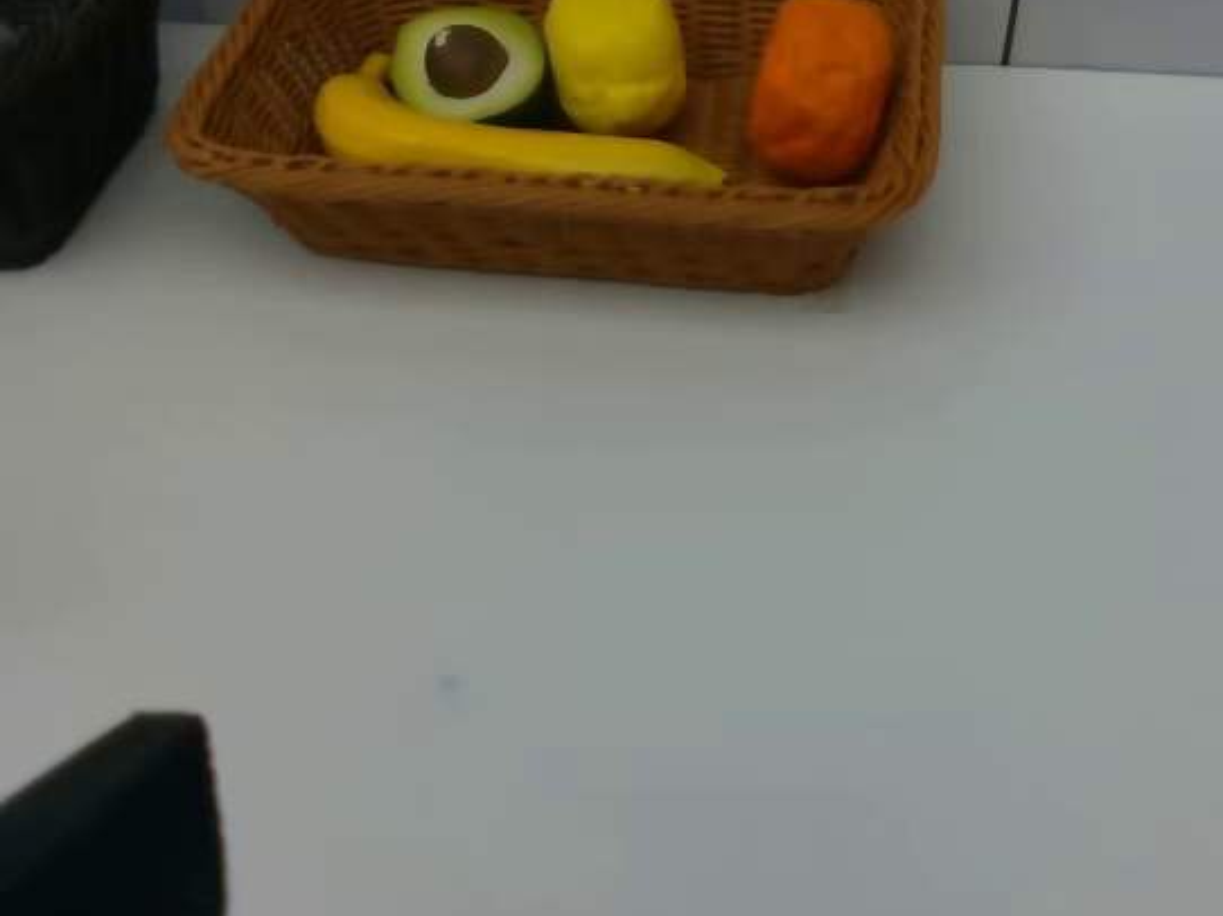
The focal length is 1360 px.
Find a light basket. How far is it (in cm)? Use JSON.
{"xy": [542, 240], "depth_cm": 53.8}
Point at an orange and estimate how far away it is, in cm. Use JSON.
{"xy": [822, 84], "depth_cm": 53.4}
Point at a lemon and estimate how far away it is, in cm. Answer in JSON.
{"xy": [617, 48], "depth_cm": 55.6}
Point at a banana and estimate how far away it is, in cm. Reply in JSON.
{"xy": [506, 143], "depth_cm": 54.8}
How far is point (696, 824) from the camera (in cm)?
40.1
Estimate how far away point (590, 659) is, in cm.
44.1
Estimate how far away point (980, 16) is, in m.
0.656
